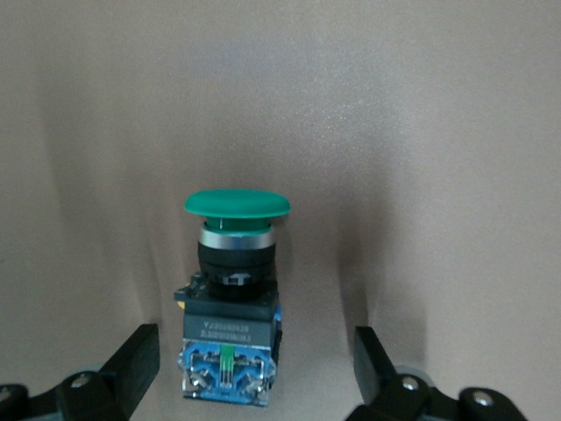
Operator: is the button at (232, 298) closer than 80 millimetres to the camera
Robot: Nope
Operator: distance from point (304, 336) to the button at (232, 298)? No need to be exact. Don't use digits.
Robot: Forty-five millimetres
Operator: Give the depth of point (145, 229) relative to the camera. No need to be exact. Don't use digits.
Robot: One hundred forty-nine millimetres
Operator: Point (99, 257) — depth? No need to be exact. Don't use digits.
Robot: One hundred fifty-two millimetres
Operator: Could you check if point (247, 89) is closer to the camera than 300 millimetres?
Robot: Yep
